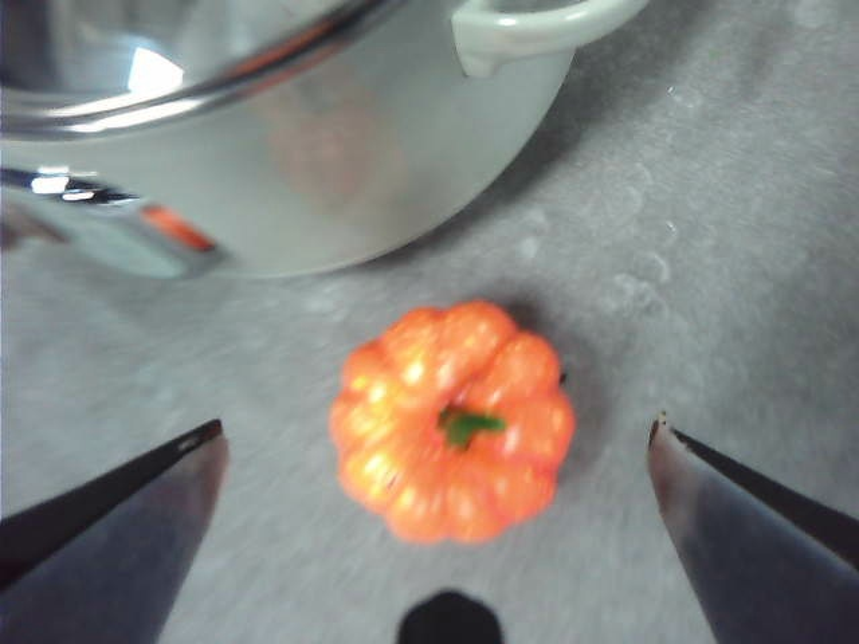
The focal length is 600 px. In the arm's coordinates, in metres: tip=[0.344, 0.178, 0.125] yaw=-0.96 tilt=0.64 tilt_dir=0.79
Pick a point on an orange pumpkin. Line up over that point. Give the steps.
Orange pumpkin: pixel (454, 423)
Spot straight below the gripper: (462, 449)
Offset right in the image ≈ -0.002 m
Offset up in the image ≈ 0.009 m
Image right, in the arm's axes = (cos(yaw), sin(yaw)) = (cos(-0.96), sin(-0.96)) = (0.574, -0.819)
Image up, in the arm's axes = (-sin(yaw), cos(yaw)) = (0.819, 0.574)
Move = offset right × image right + offset up × image up = -0.002 × (0.574, -0.819) + 0.009 × (0.819, 0.574) = (0.006, 0.007) m
Target = tip + move = (0.344, 0.178) + (0.006, 0.007) = (0.350, 0.185) m
Length of the move = √(0.006² + 0.007²) = 0.009 m
Lined up to begin with (within 0.02 m)? 0.009 < 0.02, so yes
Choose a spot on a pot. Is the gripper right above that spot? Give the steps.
Pot: pixel (234, 137)
Spot straight below the gripper: (462, 449)
Offset right in the image ≈ -0.047 m
Offset up in the image ≈ 0.068 m
Image right, in the arm's axes = (cos(yaw), sin(yaw)) = (cos(-0.96), sin(-0.96)) = (0.574, -0.819)
Image up, in the arm's axes = (-sin(yaw), cos(yaw)) = (0.819, 0.574)
Move = offset right × image right + offset up × image up = -0.047 × (0.574, -0.819) + 0.068 × (0.819, 0.574) = (0.029, 0.078) m
Target = tip + move = (0.344, 0.178) + (0.029, 0.078) = (0.373, 0.256) m
Length of the move = √(0.029² + 0.078²) = 0.083 m
Lined up (within 0.02 m)? 0.083 ≥ 0.02, so no
